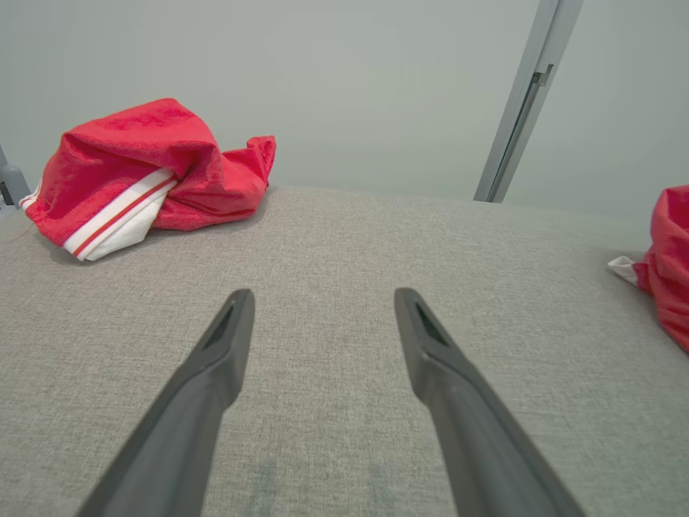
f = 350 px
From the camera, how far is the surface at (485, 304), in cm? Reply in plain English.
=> Looking through the camera, the surface at (485, 304) is about 24.8 centimetres away.
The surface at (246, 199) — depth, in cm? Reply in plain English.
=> The surface at (246, 199) sits 29.0 centimetres from the camera.
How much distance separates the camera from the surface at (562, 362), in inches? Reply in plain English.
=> From the viewpoint of this photo, the surface at (562, 362) is 8.4 inches away.
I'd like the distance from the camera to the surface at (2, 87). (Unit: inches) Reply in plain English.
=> The range from the camera to the surface at (2, 87) is 22.5 inches.
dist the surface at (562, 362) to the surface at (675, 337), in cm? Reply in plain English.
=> The 3D distance between the surface at (562, 362) and the surface at (675, 337) comes to 9.3 centimetres.
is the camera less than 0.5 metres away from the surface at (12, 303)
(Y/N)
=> Y.
